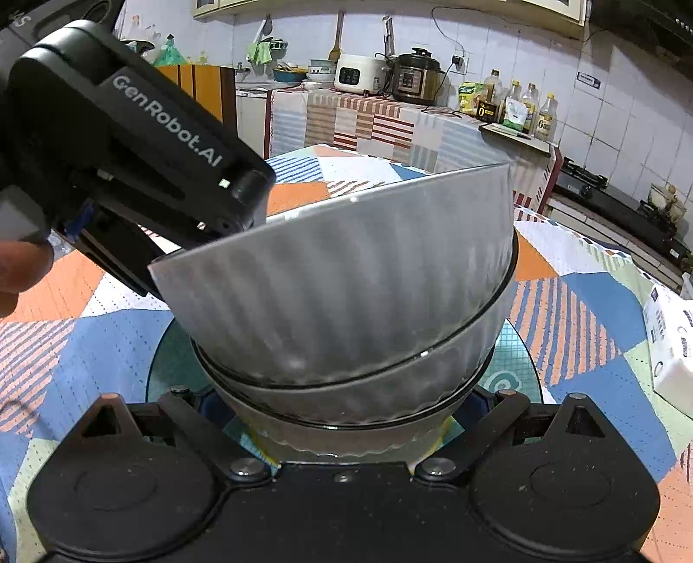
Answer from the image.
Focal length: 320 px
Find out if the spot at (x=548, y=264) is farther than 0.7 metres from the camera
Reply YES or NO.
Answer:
NO
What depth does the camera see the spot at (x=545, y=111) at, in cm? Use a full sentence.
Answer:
The spot at (x=545, y=111) sits 104.7 centimetres from the camera.
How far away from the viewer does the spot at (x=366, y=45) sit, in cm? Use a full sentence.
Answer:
Looking through the camera, the spot at (x=366, y=45) is about 133.2 centimetres away.
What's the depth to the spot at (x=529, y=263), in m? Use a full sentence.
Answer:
The camera is separated from the spot at (x=529, y=263) by 0.319 metres.
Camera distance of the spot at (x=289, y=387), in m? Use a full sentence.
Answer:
The spot at (x=289, y=387) sits 0.071 metres from the camera.
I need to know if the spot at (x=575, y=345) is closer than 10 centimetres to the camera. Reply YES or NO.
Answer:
NO
